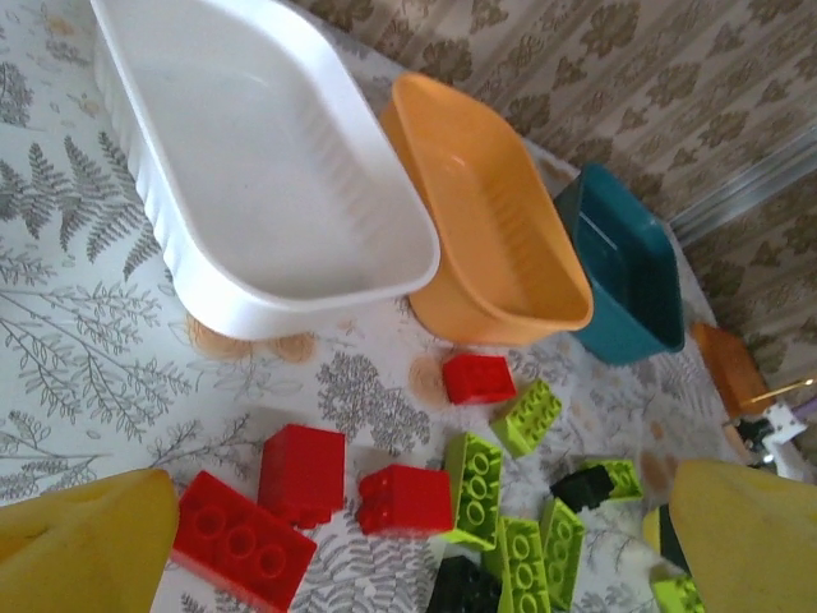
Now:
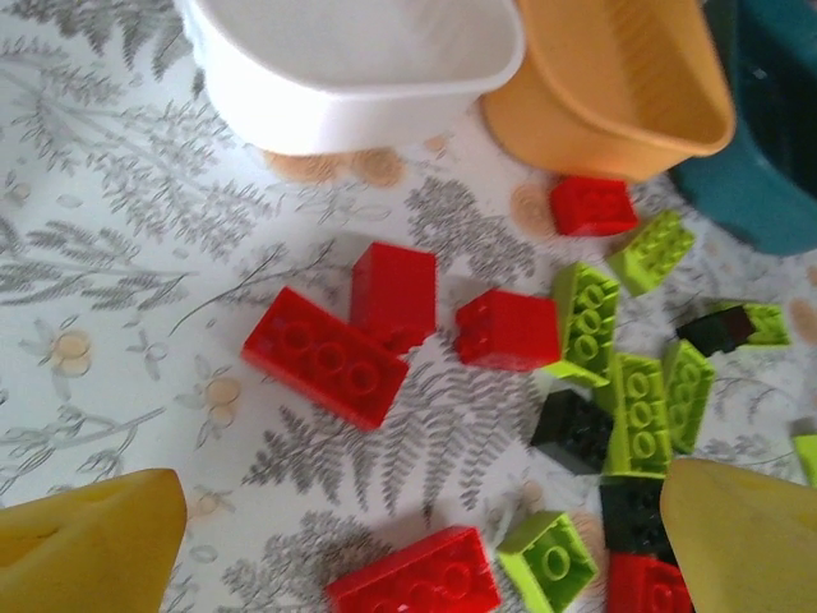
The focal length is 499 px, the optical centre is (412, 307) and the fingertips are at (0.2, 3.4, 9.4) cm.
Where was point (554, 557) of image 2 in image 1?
out of view
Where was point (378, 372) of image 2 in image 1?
[286, 554]
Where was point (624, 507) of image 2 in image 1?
out of view
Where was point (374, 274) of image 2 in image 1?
[286, 455]
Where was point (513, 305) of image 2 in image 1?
[412, 479]
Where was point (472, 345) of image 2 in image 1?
[374, 518]
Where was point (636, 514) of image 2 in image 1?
out of view
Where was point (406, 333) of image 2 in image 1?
[314, 512]
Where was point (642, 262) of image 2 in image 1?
[521, 428]
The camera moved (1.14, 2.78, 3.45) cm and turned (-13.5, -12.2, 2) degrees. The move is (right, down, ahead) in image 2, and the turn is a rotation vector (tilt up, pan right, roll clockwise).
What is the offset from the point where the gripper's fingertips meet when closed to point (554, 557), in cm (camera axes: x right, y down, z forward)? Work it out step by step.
Match in image 1: out of view, so can't triangulate
Depth ≈ 22.2 cm
Right of the camera = (x - centre x) * depth / focal length = (554 - 412) * 22.2 / 499 = 6.3 cm
Down from the camera = (y - centre y) * depth / focal length = (557 - 307) * 22.2 / 499 = 11.1 cm
Offset = (right, down, depth) - fingertips = (6.3, 11.1, 22.2) - (0.2, 3.4, 9.4) = (6.1, 7.7, 12.8) cm
Between the fingers? no
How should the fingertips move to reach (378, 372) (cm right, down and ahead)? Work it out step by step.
Match in image 1: (286, 554)
Lens distortion: small
Without the rotation = (286, 554) rotated by (13.5, 12.2, -2) degrees = (407, 418)
Disparity in y = 418 - 372 = 46 px
Pixels from centre = 418 - 307 = 111 px
Depth = (focal length * move down - pixels from centre * move ahead) / disparity = (499 * 2.78 - 111 * 3.45) / 46 = (1387.22 - 382.95) / 46 = 1004.27 / 46 = 21.8 cm
Right of the camera = (x - centre x) * depth / focal length = (378 - 412) * 21.8 / 499 = -1.5 cm
Down from the camera = (y - centre y) * depth / focal length = (372 - 307) * 21.8 / 499 = 2.8 cm
Offset = (right, down, depth) - fingertips = (-1.5, 2.8, 21.8) - (0.2, 3.4, 9.4) = (-1.7, -0.6, 12.4) cm
Between the fingers? no
